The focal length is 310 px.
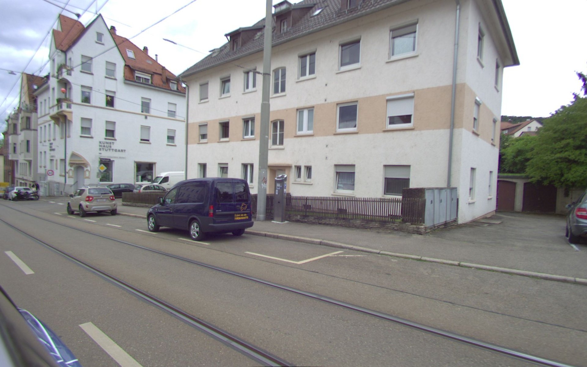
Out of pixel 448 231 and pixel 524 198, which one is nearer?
pixel 448 231

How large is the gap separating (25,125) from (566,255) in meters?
57.8

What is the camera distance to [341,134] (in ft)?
48.0

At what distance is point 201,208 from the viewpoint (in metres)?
8.27

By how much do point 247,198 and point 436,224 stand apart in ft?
18.7

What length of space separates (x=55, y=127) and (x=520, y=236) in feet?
145

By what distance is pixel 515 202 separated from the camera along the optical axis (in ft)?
70.4

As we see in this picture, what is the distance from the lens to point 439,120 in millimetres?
11764

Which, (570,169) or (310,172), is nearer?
(310,172)

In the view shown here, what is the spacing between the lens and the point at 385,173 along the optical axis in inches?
524

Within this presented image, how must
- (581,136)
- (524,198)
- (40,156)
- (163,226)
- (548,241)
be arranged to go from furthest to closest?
(40,156), (524,198), (581,136), (163,226), (548,241)

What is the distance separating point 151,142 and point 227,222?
105 feet

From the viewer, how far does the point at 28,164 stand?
45.8 metres

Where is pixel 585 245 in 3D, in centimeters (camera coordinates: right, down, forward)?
(688, 143, 708)

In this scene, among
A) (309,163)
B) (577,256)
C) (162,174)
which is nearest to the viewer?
(577,256)

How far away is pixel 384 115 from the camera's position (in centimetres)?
1324

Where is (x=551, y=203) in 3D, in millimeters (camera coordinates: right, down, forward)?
(18202, 1438, 21194)

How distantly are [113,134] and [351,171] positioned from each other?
29671mm

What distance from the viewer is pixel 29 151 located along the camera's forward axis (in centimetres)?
4410

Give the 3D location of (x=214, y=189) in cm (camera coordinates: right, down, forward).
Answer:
(-200, 19, 820)

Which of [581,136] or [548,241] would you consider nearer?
[548,241]

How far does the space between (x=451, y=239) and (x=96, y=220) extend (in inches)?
594

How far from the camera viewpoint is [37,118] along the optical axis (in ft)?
144
